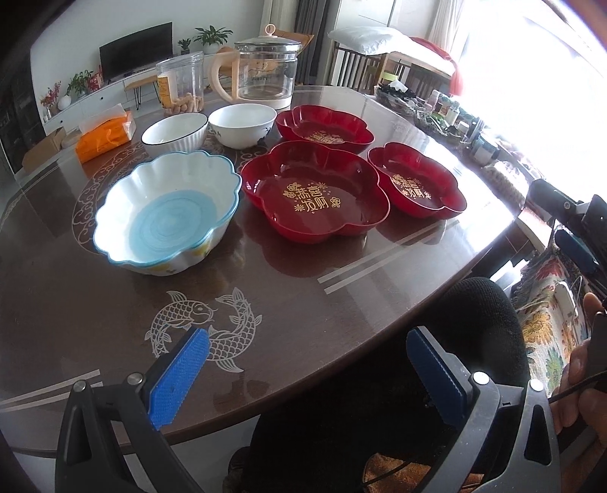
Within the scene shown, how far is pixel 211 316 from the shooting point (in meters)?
0.20

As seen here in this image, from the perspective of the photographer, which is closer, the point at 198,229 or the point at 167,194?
the point at 198,229

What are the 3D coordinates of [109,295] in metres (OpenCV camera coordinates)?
(-0.218, 0.038, 0.187)

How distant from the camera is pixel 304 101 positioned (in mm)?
524

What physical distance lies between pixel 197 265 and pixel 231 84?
465 mm

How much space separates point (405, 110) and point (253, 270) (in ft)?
3.17

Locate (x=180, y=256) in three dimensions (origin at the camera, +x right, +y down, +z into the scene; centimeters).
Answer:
(-10.8, -0.3, 17.7)

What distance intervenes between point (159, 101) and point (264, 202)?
8.579ft

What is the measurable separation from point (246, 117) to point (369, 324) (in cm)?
38.5

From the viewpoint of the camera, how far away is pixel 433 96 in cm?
79.9

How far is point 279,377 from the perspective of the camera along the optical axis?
18.1cm

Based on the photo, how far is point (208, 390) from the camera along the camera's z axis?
0.537ft

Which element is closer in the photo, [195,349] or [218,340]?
[195,349]

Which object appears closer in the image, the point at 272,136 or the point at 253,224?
the point at 253,224

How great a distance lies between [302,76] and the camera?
2.00 meters

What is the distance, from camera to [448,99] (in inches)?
28.98

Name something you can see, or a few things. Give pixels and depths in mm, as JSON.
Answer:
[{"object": "worktop", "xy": [114, 296], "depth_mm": 188}]

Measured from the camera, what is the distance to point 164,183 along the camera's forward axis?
0.26 meters
